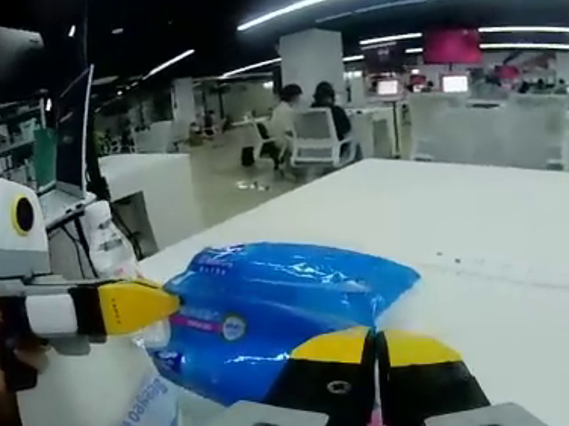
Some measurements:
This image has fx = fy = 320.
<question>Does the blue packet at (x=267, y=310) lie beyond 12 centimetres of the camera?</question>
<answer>yes</answer>
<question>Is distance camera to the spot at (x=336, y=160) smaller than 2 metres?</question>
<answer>no</answer>
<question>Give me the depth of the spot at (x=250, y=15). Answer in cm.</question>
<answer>around 440.7 centimetres</answer>
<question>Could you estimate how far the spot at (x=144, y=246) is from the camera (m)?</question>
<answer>around 2.076 metres</answer>
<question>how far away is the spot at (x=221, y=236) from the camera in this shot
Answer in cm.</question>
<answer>around 66.7 centimetres</answer>
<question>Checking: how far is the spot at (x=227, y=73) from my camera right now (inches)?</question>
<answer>around 201.9 inches</answer>
